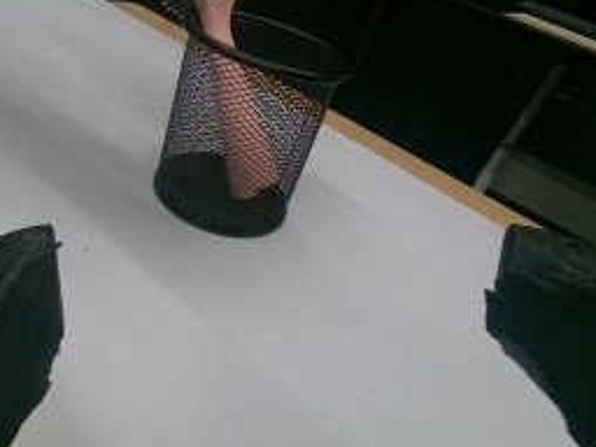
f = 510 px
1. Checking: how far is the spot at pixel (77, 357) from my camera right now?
181 millimeters
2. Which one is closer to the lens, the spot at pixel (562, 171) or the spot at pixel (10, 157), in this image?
the spot at pixel (10, 157)
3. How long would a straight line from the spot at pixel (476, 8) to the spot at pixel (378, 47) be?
817 millimeters
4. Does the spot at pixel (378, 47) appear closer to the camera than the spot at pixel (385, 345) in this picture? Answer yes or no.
no
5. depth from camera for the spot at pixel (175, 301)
223 millimeters
